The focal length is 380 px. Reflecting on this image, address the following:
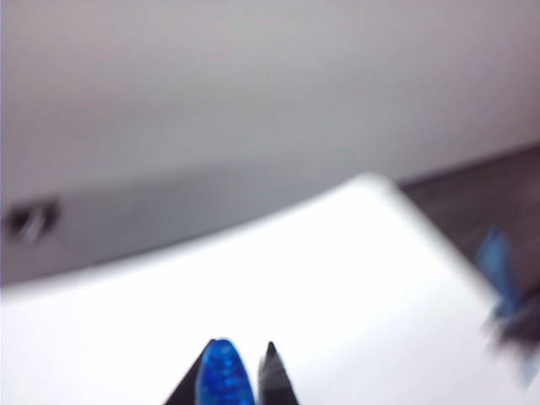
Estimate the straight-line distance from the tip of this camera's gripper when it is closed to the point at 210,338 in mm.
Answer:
349

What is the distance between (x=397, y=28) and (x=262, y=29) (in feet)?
1.207

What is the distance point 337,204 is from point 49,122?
49.2 centimetres

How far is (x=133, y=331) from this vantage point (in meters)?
0.399

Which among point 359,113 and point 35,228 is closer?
point 35,228

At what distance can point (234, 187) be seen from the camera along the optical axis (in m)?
1.025

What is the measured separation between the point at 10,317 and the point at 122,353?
11.2cm

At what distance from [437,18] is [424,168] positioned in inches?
28.53

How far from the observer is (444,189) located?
174.0cm

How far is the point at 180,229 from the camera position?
1047mm

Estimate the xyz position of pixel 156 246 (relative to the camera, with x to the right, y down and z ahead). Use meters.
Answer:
(-0.330, 0.119, 1.050)

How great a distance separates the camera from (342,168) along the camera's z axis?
1.239 m

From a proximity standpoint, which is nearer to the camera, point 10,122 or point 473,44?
point 10,122

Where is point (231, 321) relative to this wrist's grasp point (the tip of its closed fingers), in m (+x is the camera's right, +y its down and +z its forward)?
(-0.043, 0.097, 0.346)

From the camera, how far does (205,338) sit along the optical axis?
418 millimetres

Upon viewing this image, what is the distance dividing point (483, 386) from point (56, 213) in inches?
31.58

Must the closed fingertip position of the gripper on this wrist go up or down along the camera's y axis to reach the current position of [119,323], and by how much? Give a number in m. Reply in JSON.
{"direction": "down", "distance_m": 0.087}

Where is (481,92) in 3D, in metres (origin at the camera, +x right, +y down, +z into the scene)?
(0.701, -0.382, 1.323)

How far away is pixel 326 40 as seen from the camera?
801mm

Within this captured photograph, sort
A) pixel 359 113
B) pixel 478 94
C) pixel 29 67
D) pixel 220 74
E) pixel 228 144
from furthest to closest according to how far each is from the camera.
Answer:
pixel 478 94 > pixel 359 113 > pixel 228 144 > pixel 220 74 > pixel 29 67

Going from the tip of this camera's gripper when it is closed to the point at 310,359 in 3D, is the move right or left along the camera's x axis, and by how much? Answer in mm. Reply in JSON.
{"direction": "right", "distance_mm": 47}

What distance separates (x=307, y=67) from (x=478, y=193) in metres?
1.328

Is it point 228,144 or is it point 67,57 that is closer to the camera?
point 67,57

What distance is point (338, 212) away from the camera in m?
0.633

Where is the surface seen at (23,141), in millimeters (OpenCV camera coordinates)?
(-416, -102, 631)

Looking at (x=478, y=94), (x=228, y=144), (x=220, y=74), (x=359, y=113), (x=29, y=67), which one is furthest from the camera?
(x=478, y=94)

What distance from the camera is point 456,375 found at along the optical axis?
0.487 m
